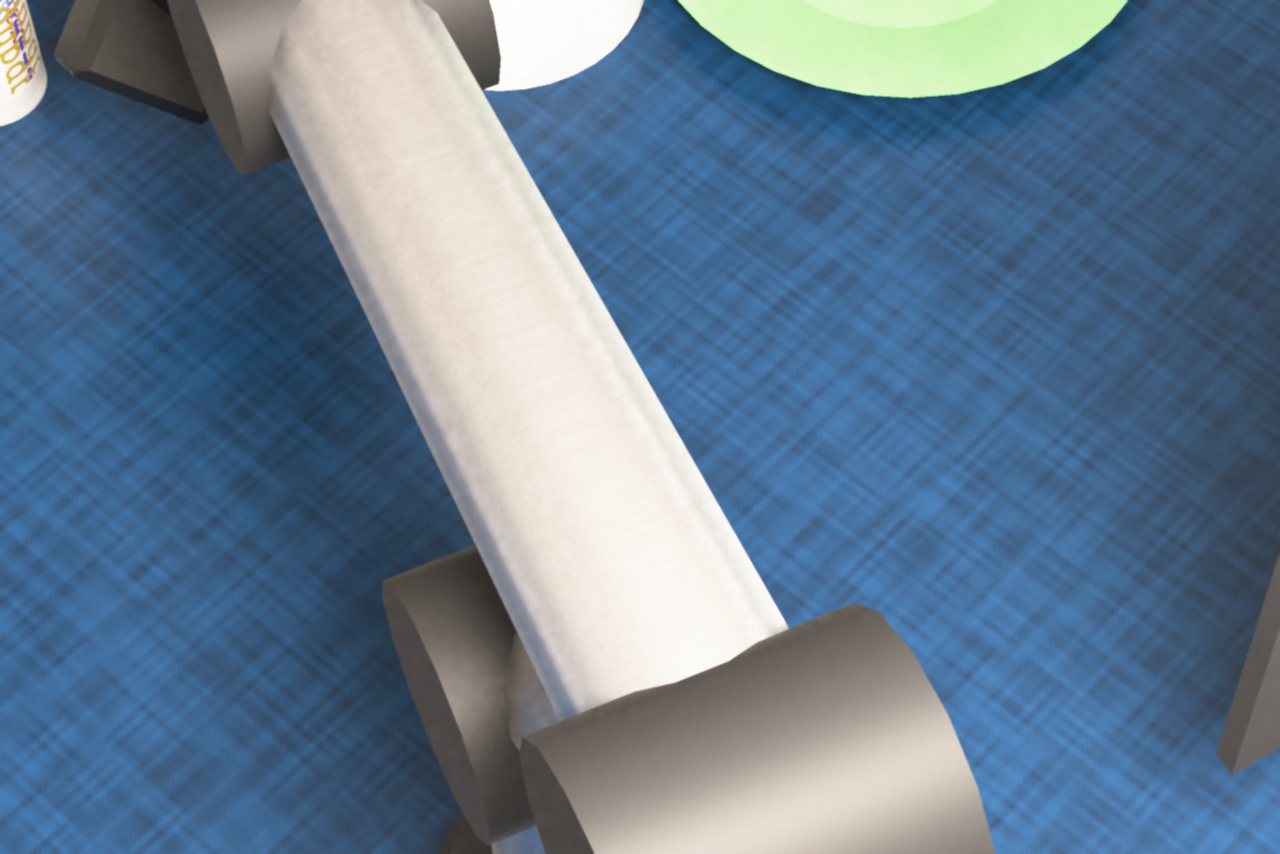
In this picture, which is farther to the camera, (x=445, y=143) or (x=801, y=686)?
(x=445, y=143)

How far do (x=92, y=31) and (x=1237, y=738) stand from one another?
45.9 centimetres

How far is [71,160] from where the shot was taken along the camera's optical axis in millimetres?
1163

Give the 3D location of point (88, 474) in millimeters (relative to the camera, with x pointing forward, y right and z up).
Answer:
(1083, -200, -17)

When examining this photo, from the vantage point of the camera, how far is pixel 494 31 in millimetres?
910

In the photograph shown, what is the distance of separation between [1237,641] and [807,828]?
42.6cm

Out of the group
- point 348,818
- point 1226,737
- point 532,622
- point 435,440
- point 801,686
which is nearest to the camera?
point 801,686

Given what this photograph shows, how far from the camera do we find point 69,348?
1.114 meters

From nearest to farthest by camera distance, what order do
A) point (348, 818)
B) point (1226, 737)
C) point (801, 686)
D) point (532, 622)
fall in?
point (801, 686) → point (532, 622) → point (1226, 737) → point (348, 818)

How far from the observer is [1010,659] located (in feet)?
3.396

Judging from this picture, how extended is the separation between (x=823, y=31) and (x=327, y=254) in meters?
0.216

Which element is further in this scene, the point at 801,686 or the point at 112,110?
the point at 112,110

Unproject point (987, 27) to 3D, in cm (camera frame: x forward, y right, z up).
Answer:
(118.1, 13.7, 15.8)

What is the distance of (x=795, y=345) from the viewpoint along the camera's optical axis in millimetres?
1109

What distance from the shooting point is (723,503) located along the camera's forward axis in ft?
3.516

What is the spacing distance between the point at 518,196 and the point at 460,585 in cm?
10.8

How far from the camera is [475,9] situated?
0.904 meters

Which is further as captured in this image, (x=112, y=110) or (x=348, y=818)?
(x=112, y=110)

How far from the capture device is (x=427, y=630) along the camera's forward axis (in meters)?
0.789

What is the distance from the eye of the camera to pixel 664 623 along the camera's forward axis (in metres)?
0.692

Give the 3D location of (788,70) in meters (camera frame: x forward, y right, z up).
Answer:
(1.162, 0.058, 0.138)

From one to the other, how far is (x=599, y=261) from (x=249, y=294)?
5.21 inches

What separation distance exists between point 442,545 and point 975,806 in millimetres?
435
